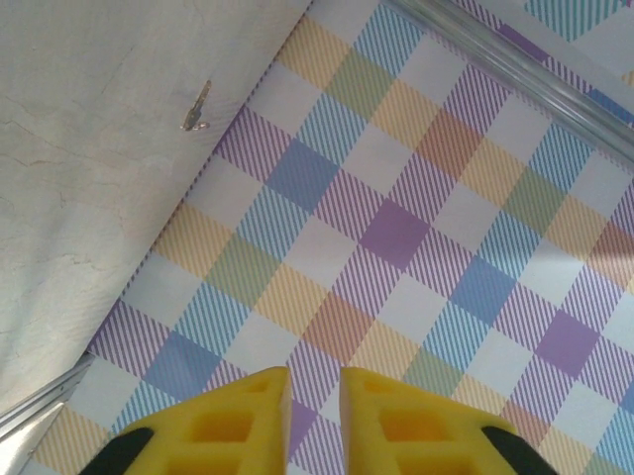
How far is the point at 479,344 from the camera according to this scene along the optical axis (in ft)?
2.099

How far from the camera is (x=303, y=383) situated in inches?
24.12

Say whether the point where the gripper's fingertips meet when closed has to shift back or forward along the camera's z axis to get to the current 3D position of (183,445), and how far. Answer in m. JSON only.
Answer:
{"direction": "back", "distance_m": 0.033}

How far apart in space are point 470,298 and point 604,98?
0.380 m

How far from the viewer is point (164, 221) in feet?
1.638

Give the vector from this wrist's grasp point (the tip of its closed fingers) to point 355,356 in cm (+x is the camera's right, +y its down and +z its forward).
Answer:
(6.9, 15.3, 52.8)

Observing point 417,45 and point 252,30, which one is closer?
point 252,30

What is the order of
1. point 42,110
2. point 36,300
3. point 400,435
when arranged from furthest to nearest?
1. point 36,300
2. point 42,110
3. point 400,435

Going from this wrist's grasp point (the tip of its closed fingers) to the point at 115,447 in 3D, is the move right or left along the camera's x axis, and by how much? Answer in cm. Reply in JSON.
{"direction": "left", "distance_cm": 3.0}

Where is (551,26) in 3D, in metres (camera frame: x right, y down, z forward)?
(0.342, -0.303, 0.548)

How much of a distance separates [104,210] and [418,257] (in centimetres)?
46.8

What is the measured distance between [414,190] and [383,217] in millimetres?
67

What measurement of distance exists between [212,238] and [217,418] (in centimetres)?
54.4

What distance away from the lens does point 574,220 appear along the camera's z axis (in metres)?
0.659

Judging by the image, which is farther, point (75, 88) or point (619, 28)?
point (619, 28)

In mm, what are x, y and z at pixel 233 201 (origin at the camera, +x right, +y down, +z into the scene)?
(-120, -58, 602)

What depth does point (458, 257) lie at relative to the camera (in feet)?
2.094

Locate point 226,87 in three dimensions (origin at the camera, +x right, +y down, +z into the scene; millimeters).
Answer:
(-92, -165, 422)

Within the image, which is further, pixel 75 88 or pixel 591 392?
pixel 591 392

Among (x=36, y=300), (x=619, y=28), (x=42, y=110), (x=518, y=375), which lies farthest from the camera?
(x=518, y=375)

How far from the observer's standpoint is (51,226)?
259 millimetres

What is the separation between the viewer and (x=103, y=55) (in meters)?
0.209

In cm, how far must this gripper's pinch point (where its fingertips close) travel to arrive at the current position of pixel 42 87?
19.0

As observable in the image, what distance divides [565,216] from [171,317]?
2.190 feet

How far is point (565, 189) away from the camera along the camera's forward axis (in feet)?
2.156

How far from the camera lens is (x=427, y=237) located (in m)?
0.633

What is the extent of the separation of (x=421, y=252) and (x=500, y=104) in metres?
0.284
